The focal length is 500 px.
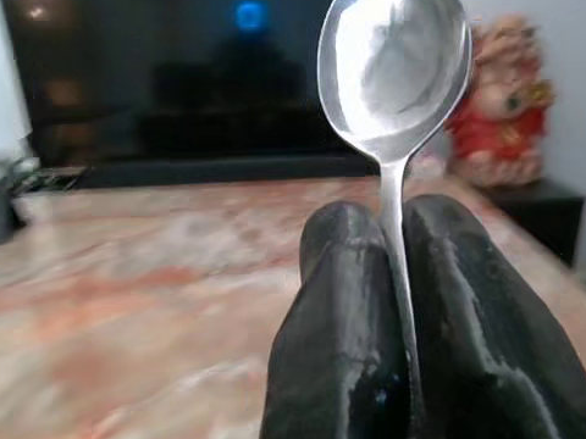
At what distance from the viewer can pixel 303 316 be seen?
2.65 inches

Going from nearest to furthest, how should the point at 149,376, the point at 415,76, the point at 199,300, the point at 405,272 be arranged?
the point at 405,272 < the point at 415,76 < the point at 149,376 < the point at 199,300

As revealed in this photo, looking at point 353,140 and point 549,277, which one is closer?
point 353,140

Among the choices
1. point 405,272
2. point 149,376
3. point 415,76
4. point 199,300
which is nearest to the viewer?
point 405,272

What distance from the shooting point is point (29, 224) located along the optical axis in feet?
2.51

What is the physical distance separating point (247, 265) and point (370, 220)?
46.6 centimetres

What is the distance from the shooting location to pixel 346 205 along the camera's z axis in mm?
97

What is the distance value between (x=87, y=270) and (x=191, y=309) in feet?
0.56

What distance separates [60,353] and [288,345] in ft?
1.33

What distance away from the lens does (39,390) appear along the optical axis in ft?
1.21

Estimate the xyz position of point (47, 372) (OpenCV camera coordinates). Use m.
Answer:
(-0.187, 0.117, 0.388)

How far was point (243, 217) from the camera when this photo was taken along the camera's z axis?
72.2 centimetres

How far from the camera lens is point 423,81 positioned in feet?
0.39

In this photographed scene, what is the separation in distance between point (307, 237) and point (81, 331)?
1.342 feet

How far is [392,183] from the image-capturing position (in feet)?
0.37

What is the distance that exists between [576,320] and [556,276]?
3.39 inches

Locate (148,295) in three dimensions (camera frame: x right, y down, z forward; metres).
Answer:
(-0.143, 0.076, 0.501)

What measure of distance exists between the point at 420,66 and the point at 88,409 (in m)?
0.33

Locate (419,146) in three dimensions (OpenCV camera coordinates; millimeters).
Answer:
(30, -17, 117)

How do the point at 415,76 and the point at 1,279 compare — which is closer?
the point at 415,76

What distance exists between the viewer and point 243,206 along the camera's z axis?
2.563 feet

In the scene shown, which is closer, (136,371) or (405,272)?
(405,272)

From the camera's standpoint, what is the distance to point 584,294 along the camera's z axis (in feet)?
1.49
